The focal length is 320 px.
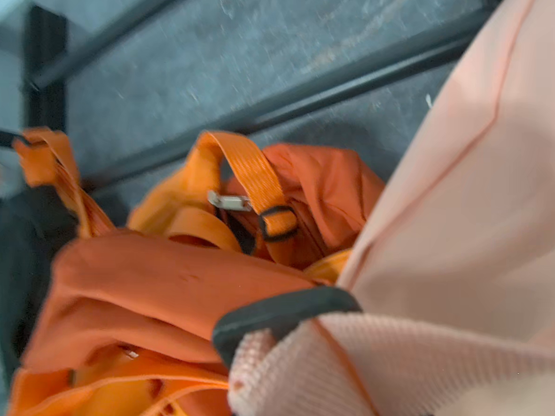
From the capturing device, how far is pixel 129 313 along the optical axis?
204mm

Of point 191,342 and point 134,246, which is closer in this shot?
point 191,342

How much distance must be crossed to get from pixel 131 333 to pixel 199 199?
0.320 feet

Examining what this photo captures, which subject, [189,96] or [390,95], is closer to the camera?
[390,95]

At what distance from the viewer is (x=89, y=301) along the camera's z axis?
22.2 centimetres

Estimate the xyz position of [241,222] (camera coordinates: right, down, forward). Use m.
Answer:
(-0.026, 0.011, 0.262)

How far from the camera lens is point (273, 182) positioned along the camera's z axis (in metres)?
0.229

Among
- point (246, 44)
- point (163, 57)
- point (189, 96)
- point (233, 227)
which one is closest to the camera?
point (233, 227)

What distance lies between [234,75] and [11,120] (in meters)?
0.488

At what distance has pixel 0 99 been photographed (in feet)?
2.109

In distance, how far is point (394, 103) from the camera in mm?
217

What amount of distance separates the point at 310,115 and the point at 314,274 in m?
0.130

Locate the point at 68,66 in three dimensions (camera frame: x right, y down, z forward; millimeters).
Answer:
(-259, -169, 452)

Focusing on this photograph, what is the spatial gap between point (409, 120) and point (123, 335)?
22.1 cm

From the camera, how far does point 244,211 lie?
25.9cm

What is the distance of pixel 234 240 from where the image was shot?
0.244 metres

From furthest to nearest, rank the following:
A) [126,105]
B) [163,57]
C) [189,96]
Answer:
[126,105] > [163,57] > [189,96]

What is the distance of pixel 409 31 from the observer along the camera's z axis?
0.215 metres

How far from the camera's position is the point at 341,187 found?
18.9 cm

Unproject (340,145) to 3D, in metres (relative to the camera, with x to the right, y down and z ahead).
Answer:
(0.051, -0.045, 0.240)

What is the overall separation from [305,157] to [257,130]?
75mm

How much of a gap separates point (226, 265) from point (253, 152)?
0.084 metres

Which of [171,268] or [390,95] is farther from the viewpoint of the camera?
[390,95]
